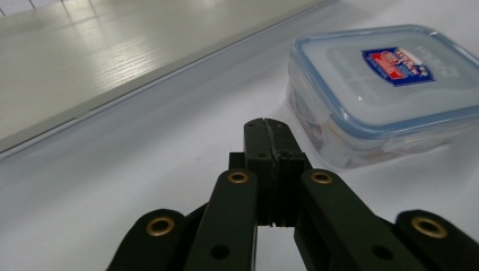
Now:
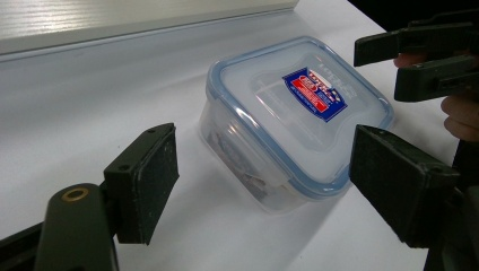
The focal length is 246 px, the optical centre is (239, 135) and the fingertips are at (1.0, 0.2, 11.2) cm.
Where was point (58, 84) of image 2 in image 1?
[146, 116]
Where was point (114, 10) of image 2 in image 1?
[177, 47]
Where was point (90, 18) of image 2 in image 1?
[161, 58]
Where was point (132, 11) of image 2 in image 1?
[191, 43]
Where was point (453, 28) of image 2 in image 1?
out of view
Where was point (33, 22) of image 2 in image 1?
[123, 72]
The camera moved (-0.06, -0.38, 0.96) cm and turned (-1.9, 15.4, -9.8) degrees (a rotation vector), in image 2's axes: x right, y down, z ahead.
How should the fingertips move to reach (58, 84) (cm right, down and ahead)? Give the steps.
In image 1: (146, 116)
Lens distortion: small
Without the rotation = (146, 116) rotated by (1.9, -15.4, 9.8) degrees = (66, 80)
Disparity in x = 66 - 58 = 8 px, too small to triangulate
Depth ~ 14.9 cm
Right of the camera ~ -11.1 cm
Down from the camera ~ -3.2 cm
Offset = (right, down, depth) - fingertips = (-11.1, -3.2, 14.9) - (1.0, 0.2, 11.2) = (-12.1, -3.4, 3.7) cm
Between the fingers? no
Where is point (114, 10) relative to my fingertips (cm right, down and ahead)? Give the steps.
In image 1: (177, 47)
Lens distortion: small
Without the rotation = (177, 47) rotated by (1.9, -15.4, 9.8) degrees = (118, 11)
Disparity in x = 118 - 114 = 4 px, too small to triangulate
Depth ~ 19.1 cm
Right of the camera = (x - centre x) * depth / focal length = (114 - 239) * 19.1 / 246 = -9.7 cm
Down from the camera = (y - centre y) * depth / focal length = (10 - 135) * 19.1 / 246 = -9.7 cm
Offset = (right, down, depth) - fingertips = (-9.7, -9.7, 19.1) - (1.0, 0.2, 11.2) = (-10.7, -9.9, 7.9) cm
Between the fingers? no
